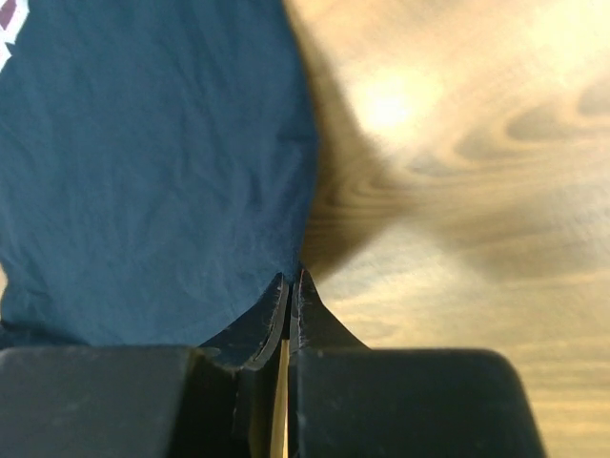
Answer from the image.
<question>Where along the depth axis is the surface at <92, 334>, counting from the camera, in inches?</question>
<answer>14.7</answer>
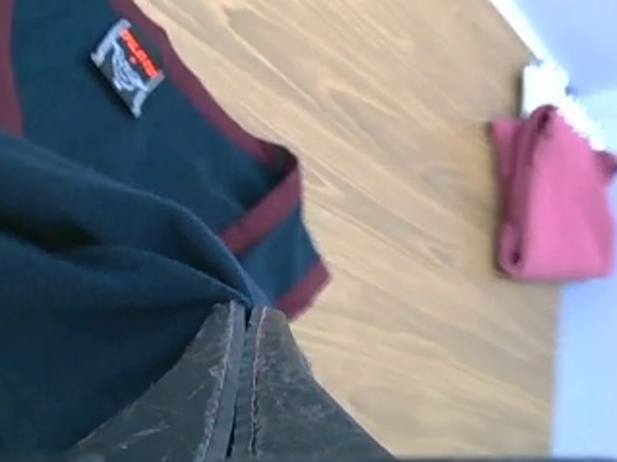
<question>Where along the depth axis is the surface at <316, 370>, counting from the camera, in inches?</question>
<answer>20.4</answer>
